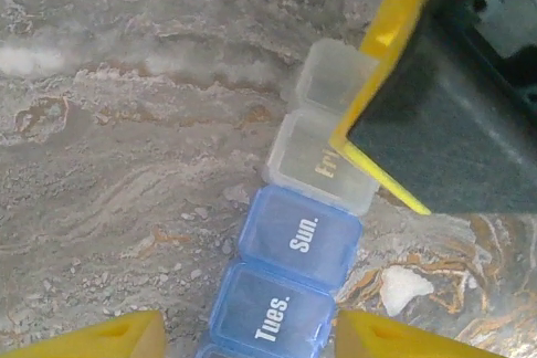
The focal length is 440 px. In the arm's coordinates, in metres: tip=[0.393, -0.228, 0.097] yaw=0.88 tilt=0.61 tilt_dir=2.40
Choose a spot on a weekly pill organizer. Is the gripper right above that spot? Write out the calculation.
Weekly pill organizer: at (288, 271)
Where the gripper would land: (245, 302)
Error right in the image ≈ 0.015 m
Error up in the image ≈ 0.011 m
Image right, in the arm's axes = (cos(yaw), sin(yaw)) = (cos(0.88), sin(0.88)) = (0.637, 0.771)
Image up, in the arm's axes = (-sin(yaw), cos(yaw)) = (-0.771, 0.637)
Move = error right × image right + error up × image up = 0.015 × (0.637, 0.771) + 0.011 × (-0.771, 0.637) = (0.001, 0.019) m
Goal = tip + move = (0.393, -0.228) + (0.001, 0.019) = (0.394, -0.209) m
Length of the move = √(0.001² + 0.019²) = 0.019 m
Lined up (within 0.02 m)? 0.019 < 0.02, so yes
